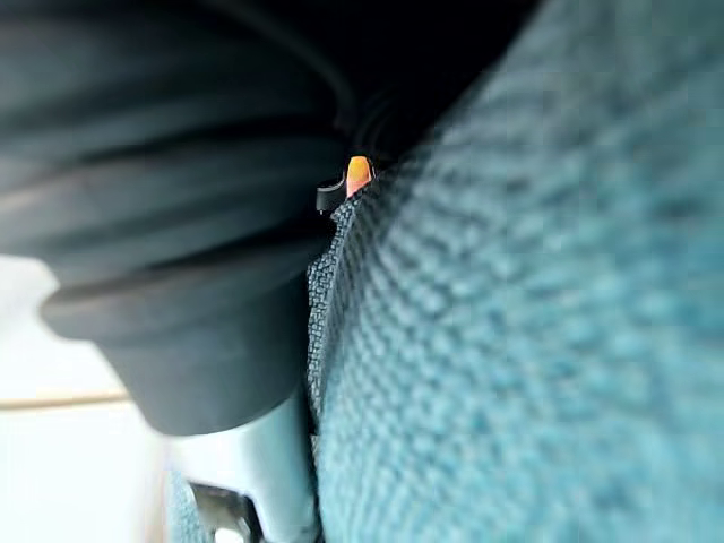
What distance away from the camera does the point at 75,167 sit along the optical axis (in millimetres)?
47

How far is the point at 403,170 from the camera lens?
0.07m

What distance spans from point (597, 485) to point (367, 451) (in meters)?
0.04

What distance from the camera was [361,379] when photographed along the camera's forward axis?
7.1 cm

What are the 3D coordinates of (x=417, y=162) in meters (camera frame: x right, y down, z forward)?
(0.013, -0.024, 0.067)

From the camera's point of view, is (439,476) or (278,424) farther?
(278,424)

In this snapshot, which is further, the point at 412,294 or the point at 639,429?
the point at 412,294

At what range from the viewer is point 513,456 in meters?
0.05

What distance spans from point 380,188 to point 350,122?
0.02 meters

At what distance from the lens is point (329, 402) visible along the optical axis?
77mm

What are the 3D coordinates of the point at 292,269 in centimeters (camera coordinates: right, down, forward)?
(-1.2, -0.3, 6.7)

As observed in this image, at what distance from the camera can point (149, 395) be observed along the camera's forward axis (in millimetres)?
66

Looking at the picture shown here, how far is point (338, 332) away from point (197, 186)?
0.145 ft

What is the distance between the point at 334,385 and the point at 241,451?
0.080 ft

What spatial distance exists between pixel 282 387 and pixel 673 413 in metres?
0.06

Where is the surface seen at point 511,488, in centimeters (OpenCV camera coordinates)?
(2.3, 2.9, 5.0)

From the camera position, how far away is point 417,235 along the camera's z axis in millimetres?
63

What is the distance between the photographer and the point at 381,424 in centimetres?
6.4

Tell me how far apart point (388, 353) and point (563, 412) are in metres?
0.03

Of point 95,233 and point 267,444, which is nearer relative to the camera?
point 95,233

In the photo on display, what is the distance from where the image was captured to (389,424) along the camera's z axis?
6.3 cm
